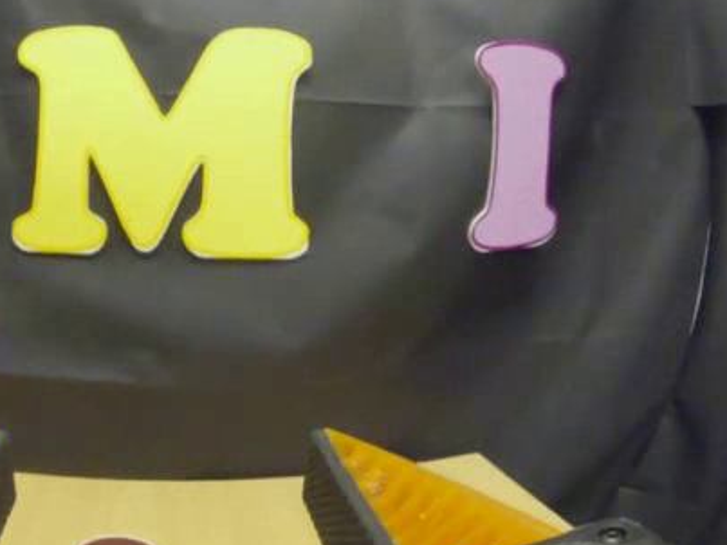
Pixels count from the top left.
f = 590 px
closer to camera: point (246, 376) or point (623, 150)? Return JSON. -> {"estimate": "point (246, 376)"}
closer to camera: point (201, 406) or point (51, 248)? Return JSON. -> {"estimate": "point (51, 248)"}
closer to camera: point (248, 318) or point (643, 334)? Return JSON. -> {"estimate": "point (248, 318)"}
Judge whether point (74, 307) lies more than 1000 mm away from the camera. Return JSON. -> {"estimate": false}
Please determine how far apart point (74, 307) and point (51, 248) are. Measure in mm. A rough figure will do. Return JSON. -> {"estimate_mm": 94}
